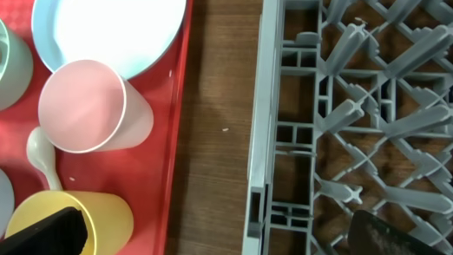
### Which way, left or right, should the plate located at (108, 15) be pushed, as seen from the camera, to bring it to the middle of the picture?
right

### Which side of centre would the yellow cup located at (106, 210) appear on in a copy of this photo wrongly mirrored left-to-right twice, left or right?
left

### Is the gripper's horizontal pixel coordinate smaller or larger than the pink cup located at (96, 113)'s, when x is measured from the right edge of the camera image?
smaller

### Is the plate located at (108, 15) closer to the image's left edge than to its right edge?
yes

